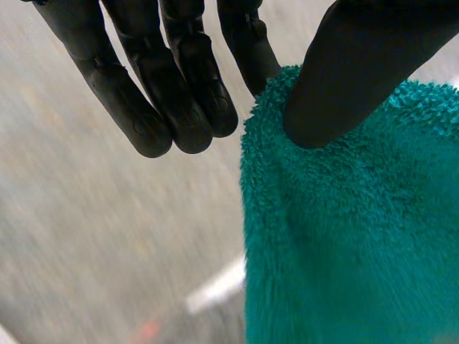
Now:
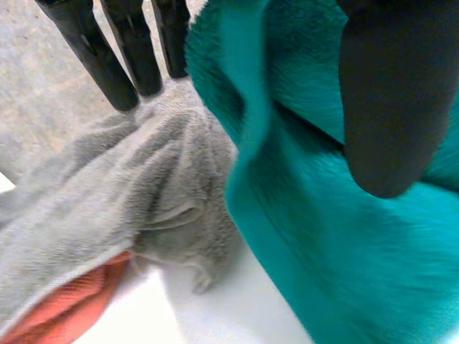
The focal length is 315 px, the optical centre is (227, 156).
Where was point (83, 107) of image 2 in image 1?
[129, 311]
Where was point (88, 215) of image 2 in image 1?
out of view
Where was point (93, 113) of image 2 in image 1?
[137, 316]
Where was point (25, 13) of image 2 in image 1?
[88, 243]
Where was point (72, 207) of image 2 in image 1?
out of view
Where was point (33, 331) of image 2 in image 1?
out of view
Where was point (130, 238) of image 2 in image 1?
out of view
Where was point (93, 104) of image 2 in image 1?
[138, 308]
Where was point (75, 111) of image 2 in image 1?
[122, 316]
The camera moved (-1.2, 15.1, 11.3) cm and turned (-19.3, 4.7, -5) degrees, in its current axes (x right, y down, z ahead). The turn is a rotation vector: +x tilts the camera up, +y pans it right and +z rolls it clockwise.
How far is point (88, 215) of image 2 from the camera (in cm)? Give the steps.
In image 1: out of view, so can't triangulate
Depth ≈ 22.4 cm
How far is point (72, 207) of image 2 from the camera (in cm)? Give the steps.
In image 1: out of view, so can't triangulate
Depth ≈ 24.3 cm
